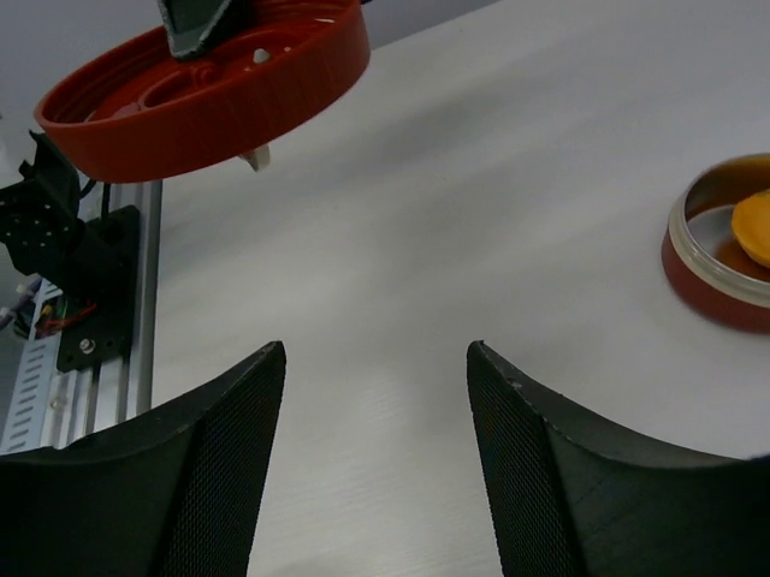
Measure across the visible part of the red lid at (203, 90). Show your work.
Physical size ≈ 10.2 cm
Edge pixels: (48, 135), (367, 44)
Apparent size = √((367 - 48)² + (135 - 44)²) = 332 px
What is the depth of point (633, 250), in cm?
35.6
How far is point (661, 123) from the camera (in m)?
0.420
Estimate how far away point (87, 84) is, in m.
0.180
